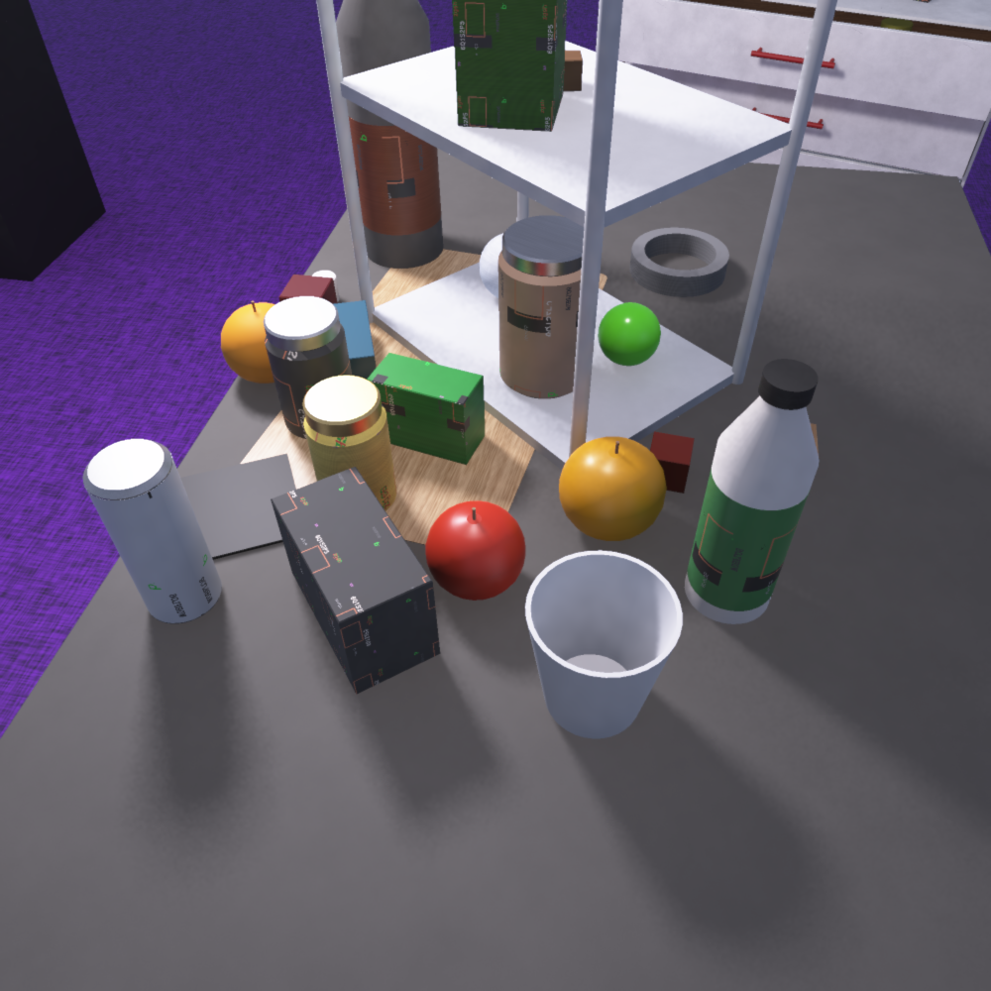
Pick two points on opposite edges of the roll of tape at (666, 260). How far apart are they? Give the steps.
Actual span ≈ 9.8 cm
Edge pixels: (631, 255), (726, 269)
Span in the image = √((726 - 631)² + (269 - 255)²) = 96 px
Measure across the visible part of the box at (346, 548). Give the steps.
Actual span ≈ 14.2 cm
Edge pixels: (312, 483), (410, 668)
Span in the image = √((410 - 312)² + (668 - 483)²) = 209 px
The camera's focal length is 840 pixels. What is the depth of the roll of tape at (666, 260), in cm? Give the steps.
Depth = focal length · actual span / span in the image = 840 · 9.8 / 96 = 85.8 cm
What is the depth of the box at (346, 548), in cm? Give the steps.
Depth = focal length · actual span / span in the image = 840 · 14.2 / 209 = 57.1 cm
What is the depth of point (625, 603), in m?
0.532
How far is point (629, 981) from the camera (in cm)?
43.5
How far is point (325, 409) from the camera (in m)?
0.595
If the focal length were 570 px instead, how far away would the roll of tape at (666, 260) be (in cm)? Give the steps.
Depth = focal length · actual span / span in the image = 570 · 9.8 / 96 = 58.2 cm
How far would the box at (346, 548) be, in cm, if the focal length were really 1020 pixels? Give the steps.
Depth = focal length · actual span / span in the image = 1020 · 14.2 / 209 = 69.3 cm
